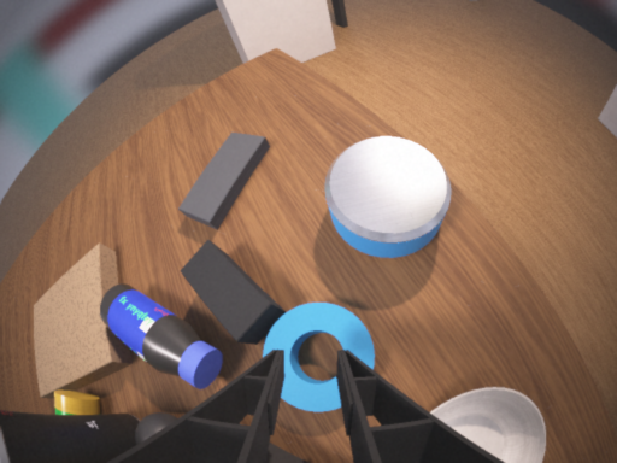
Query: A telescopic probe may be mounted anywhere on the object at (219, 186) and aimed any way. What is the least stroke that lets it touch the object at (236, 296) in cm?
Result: 2.6
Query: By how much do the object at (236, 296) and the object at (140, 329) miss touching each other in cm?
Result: 1.7
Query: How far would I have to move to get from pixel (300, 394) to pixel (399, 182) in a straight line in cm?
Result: 14.2
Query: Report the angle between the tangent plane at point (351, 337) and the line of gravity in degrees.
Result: 90
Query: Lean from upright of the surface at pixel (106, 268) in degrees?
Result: 1
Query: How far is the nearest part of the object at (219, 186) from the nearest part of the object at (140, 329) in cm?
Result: 7.7
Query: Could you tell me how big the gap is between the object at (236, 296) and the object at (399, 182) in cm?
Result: 6.3
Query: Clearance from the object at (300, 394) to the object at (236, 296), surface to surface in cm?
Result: 0.5
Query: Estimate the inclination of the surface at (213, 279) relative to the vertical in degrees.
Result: 90
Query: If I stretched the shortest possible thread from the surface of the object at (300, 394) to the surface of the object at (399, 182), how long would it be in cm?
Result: 4.1
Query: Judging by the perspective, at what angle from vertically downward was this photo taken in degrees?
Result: 29
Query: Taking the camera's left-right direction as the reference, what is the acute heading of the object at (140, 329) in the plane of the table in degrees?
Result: 21
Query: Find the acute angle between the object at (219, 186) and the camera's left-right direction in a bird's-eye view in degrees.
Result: 64
